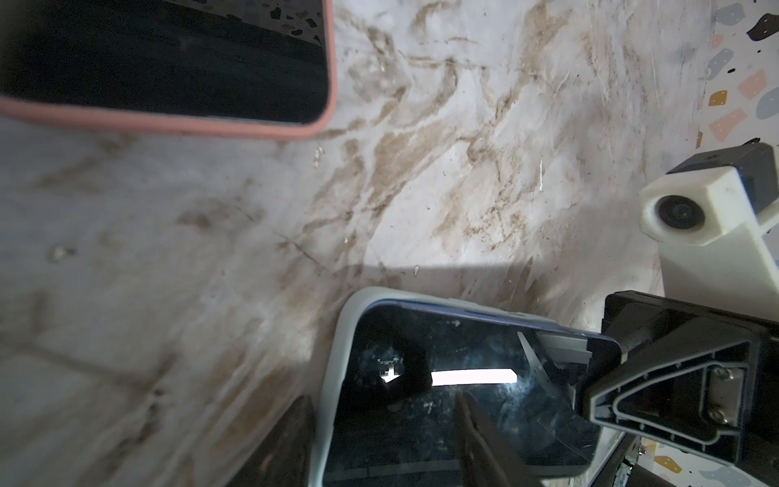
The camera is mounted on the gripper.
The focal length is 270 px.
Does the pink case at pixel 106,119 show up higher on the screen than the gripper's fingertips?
Yes
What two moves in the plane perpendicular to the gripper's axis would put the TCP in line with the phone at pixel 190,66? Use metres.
Left by 0.042 m and up by 0.095 m
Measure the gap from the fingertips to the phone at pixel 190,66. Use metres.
0.105 m
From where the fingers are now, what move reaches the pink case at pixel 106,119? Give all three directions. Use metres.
Left by 0.054 m, up by 0.086 m and back by 0.001 m
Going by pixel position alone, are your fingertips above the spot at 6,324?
No
